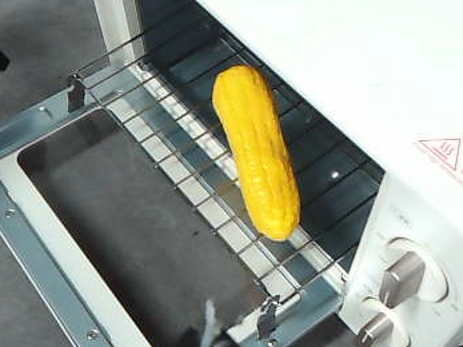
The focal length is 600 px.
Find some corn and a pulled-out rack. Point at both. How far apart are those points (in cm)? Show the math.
Corn: at (258, 154), depth ≈ 38.7 cm
Pulled-out rack: at (186, 163), depth ≈ 51.1 cm
Gap in the image plane ≈ 5.1 cm
Depth gap = 51.1 - 38.7 = 12.4 cm
Straight-line distance = √(gap in the image plane² + depth gap²) = √(5.1² + 12.4²) = 13.4 cm
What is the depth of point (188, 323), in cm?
44.9
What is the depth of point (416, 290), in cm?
29.6
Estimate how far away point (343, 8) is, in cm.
31.1
